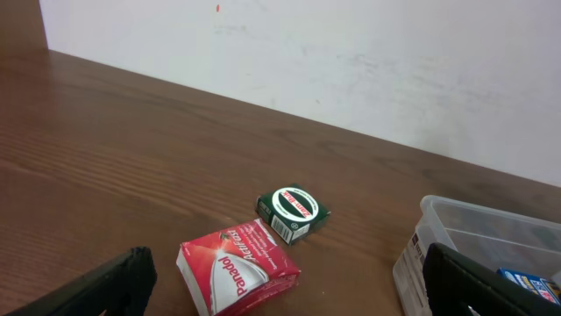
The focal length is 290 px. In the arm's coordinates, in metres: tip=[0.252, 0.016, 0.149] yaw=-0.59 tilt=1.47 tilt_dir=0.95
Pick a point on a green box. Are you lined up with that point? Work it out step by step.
Green box: at (294, 211)
Spot straight below the gripper: below the image
Gap right in the image ≈ 0.047 m
Gap up in the image ≈ 0.181 m
Image right, in the arm's axes = (cos(yaw), sin(yaw)) = (cos(-0.59), sin(-0.59)) = (0.831, -0.556)
Image up, in the arm's axes = (-sin(yaw), cos(yaw)) = (0.556, 0.831)
Move = gap right × image right + gap up × image up = 0.047 × (0.831, -0.556) + 0.181 × (0.556, 0.831) = (0.140, 0.124) m
Target = tip + move = (0.252, 0.016) + (0.140, 0.124) = (0.392, 0.140) m
Distance to move = √(0.140² + 0.124²) = 0.187 m
Lined up (within 0.02 m)? 0.187 ≥ 0.02, so no
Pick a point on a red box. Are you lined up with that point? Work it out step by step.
Red box: at (238, 274)
Spot straight below the gripper: below the image
Gap right in the image ≈ -0.004 m
Gap up in the image ≈ 0.082 m
Image right, in the arm's axes = (cos(yaw), sin(yaw)) = (cos(-0.59), sin(-0.59)) = (0.831, -0.556)
Image up, in the arm's axes = (-sin(yaw), cos(yaw)) = (0.556, 0.831)
Move = gap right × image right + gap up × image up = -0.004 × (0.831, -0.556) + 0.082 × (0.556, 0.831) = (0.042, 0.070) m
Target = tip + move = (0.252, 0.016) + (0.042, 0.070) = (0.294, 0.086) m
Distance to move = √(0.042² + 0.070²) = 0.082 m
Lined up (within 0.02 m)? 0.082 ≥ 0.02, so no
